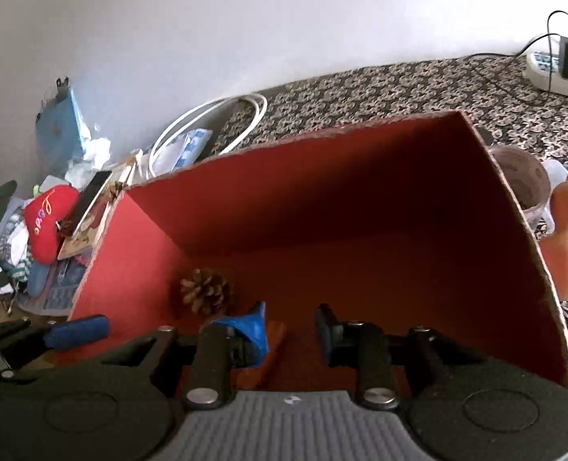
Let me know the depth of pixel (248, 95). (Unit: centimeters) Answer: 56.4 centimeters
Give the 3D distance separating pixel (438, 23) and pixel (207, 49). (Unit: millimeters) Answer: 451 millimeters
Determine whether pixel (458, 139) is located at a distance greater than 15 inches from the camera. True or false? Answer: false
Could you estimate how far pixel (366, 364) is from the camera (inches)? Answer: 2.6 inches
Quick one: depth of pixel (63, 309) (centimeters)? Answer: 43.2 centimeters
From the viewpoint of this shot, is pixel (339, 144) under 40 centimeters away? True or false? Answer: true
